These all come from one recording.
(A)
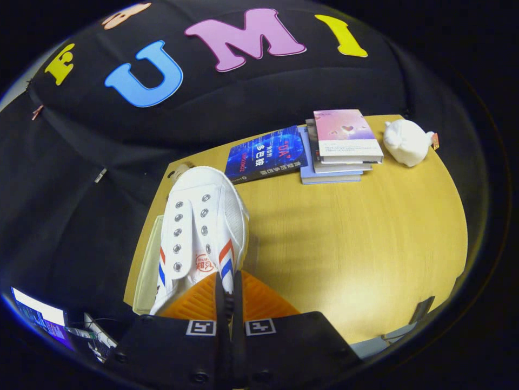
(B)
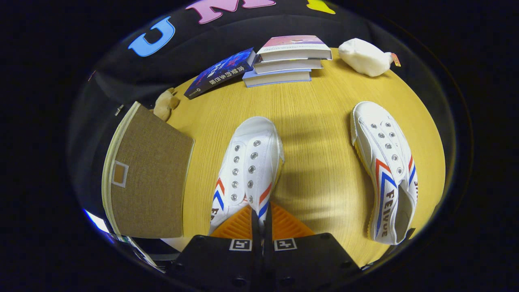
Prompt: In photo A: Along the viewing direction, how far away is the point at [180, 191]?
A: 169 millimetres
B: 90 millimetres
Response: A

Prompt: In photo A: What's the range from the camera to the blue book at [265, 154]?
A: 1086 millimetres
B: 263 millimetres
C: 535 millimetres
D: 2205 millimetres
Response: C

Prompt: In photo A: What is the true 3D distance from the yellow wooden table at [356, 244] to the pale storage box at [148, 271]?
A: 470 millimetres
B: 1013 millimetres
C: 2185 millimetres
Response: A

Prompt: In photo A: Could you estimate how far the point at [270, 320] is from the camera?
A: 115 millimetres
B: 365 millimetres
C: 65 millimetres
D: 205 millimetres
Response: C

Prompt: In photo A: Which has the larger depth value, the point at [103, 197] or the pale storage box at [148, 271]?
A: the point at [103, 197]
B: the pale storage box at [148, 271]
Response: A

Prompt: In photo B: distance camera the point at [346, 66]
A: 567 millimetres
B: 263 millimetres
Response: B

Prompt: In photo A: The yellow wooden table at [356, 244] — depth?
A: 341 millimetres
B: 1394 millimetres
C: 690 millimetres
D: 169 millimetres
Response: A

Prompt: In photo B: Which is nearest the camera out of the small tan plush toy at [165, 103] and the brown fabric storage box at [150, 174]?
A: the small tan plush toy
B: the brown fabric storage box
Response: B

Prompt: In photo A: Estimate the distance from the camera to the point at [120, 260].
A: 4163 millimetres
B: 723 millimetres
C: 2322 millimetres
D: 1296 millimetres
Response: B

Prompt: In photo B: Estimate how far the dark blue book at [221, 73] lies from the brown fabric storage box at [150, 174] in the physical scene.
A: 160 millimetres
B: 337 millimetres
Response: B

